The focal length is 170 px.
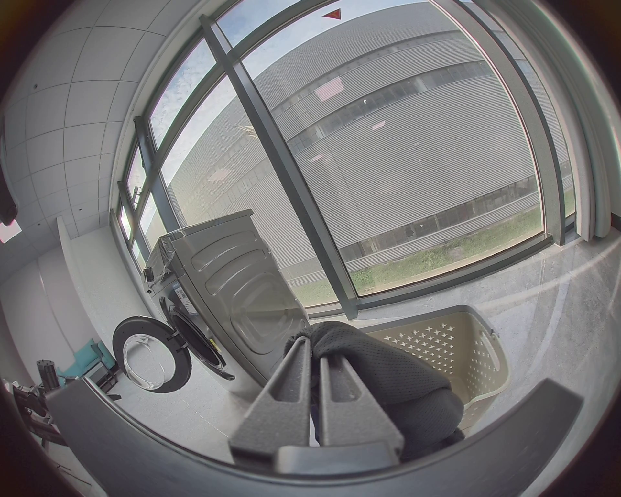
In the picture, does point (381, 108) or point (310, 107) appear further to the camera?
point (310, 107)

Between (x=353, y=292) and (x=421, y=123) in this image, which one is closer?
(x=421, y=123)

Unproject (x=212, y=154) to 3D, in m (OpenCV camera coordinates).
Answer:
(-0.786, -0.749, 1.124)

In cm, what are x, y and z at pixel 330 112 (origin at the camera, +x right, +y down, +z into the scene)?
(11.0, -75.1, 77.3)

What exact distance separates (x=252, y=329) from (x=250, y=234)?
366mm

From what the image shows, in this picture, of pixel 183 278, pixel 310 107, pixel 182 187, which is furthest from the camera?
pixel 182 187

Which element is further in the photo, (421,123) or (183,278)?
(421,123)

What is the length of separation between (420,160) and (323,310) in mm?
1138

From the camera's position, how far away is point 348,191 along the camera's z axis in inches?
35.83

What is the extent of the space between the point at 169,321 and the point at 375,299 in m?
1.18

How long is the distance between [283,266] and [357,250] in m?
0.55

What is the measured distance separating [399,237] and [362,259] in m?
0.26

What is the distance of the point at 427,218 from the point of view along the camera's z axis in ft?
2.66

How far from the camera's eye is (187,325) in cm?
66.6

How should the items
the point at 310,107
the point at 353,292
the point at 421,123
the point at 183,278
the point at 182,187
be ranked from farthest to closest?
1. the point at 182,187
2. the point at 353,292
3. the point at 310,107
4. the point at 421,123
5. the point at 183,278

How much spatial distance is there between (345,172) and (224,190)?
3.030 ft

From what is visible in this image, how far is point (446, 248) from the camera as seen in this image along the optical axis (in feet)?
2.70

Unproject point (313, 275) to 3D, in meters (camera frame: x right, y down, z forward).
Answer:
(0.026, 0.191, 1.173)

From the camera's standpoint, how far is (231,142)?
3.361ft

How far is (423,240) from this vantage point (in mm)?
861

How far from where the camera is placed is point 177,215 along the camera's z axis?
1.57 metres

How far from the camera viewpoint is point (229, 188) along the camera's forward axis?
117.0cm

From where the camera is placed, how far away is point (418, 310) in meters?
0.79
